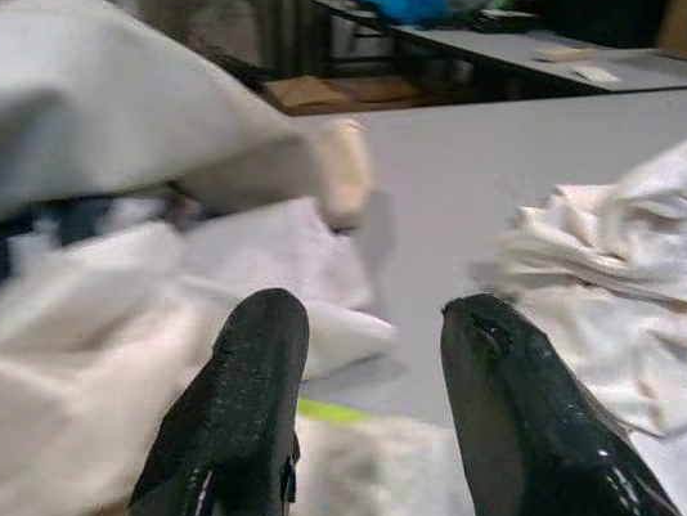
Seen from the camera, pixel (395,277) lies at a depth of 328 millimeters.
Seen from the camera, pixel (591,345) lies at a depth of 250 millimeters.
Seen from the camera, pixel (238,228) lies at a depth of 260 millimeters.
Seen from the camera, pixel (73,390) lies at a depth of 115 millimeters.
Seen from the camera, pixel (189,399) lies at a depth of 67 millimeters.
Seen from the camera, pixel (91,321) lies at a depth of 131 millimeters.
